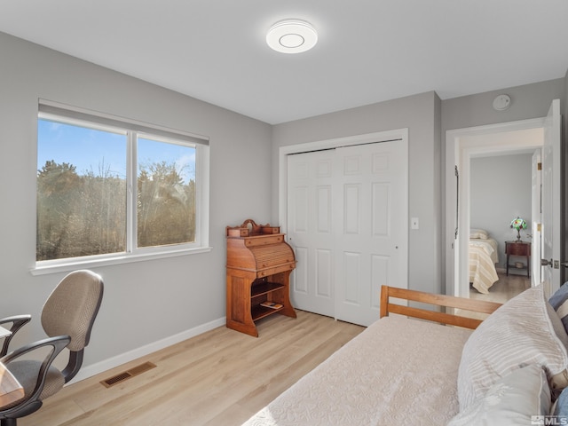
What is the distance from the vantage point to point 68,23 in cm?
199

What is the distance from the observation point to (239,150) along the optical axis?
12.6ft

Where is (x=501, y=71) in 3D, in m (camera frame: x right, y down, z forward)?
(1.80, -1.17, 2.63)

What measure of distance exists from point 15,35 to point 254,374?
2.97 meters

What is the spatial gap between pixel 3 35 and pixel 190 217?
2.00m

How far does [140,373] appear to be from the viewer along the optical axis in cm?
258

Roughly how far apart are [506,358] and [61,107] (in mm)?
3017

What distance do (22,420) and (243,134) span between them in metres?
3.17

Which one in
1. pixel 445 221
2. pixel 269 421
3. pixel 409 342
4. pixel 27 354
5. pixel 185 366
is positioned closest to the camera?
pixel 269 421

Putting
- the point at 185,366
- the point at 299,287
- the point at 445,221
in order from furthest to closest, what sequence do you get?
the point at 299,287 > the point at 445,221 > the point at 185,366

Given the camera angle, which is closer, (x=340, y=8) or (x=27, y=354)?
(x=340, y=8)

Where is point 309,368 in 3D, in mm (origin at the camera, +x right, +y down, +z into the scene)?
(212, 1304, 2660)

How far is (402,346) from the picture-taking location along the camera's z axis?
1715mm

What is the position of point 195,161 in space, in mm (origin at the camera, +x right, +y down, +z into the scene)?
(-970, -560, 3490)

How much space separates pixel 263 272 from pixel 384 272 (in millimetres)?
1326

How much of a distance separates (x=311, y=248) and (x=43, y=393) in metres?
2.99

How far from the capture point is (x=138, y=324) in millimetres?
2848

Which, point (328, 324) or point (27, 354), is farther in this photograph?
point (328, 324)

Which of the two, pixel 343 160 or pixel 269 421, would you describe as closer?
pixel 269 421

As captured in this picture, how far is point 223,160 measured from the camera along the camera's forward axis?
363 cm

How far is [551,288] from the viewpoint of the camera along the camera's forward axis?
236cm

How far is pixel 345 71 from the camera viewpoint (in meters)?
2.64

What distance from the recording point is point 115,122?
2.71m
